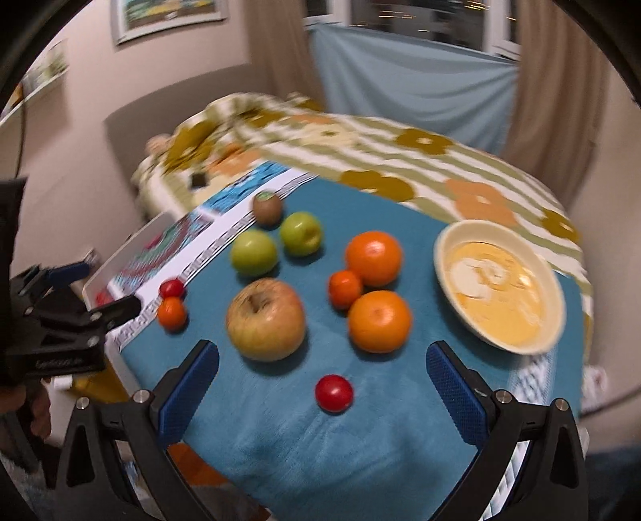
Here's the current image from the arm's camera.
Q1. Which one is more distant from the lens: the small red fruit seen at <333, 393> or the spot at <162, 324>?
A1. Looks like the spot at <162, 324>.

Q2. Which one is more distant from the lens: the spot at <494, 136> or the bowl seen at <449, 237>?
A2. Looks like the spot at <494, 136>.

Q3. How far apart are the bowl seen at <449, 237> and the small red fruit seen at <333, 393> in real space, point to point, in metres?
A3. ~0.229 m

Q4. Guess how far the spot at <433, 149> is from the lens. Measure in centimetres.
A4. Maybe 90.7 cm.

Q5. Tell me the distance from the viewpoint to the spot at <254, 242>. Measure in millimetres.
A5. I'd estimate 258 mm.

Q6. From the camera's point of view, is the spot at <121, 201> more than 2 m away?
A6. no

